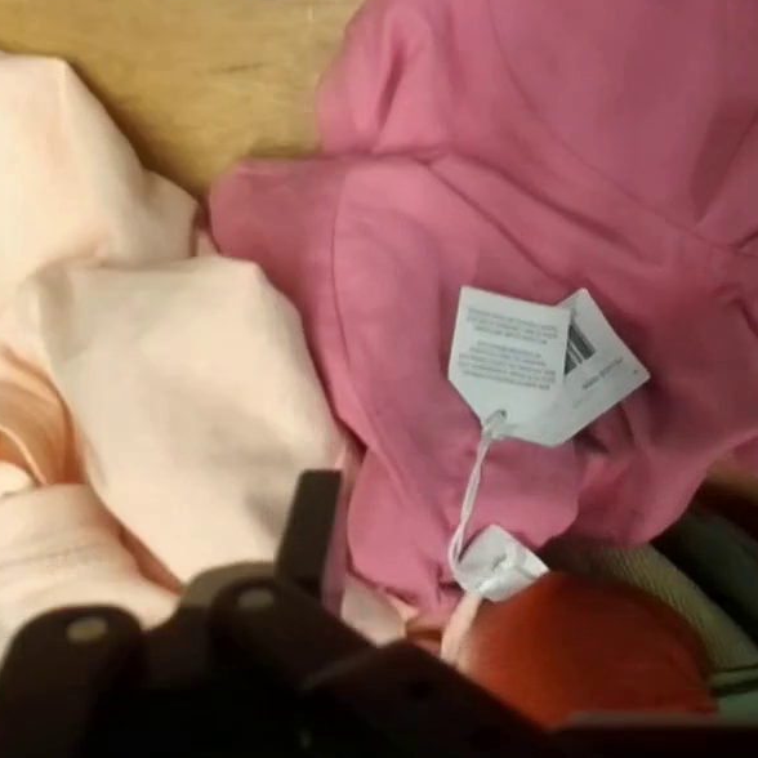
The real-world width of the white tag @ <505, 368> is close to 0.032 meters.
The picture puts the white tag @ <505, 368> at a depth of 0.255 meters.
